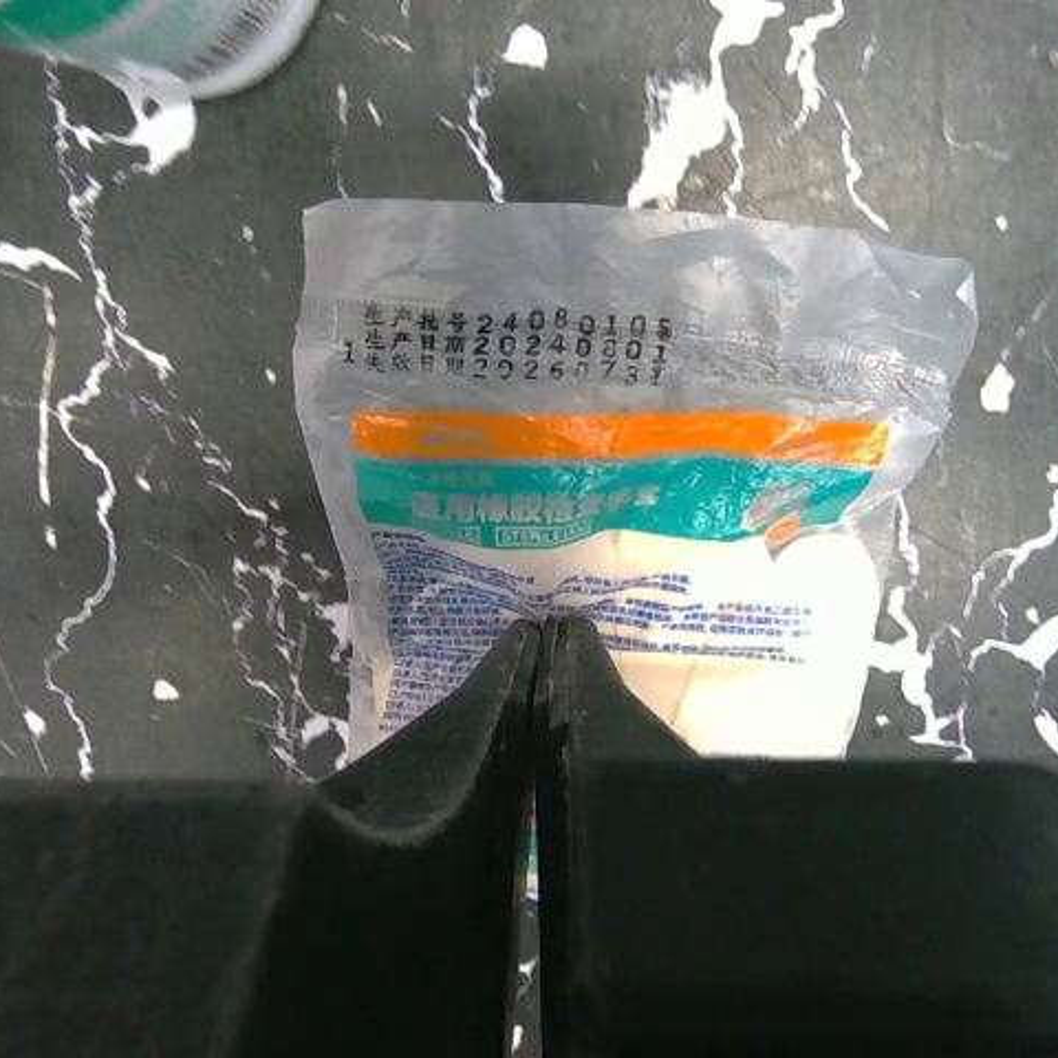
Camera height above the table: 141 mm
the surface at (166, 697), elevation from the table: 0 mm
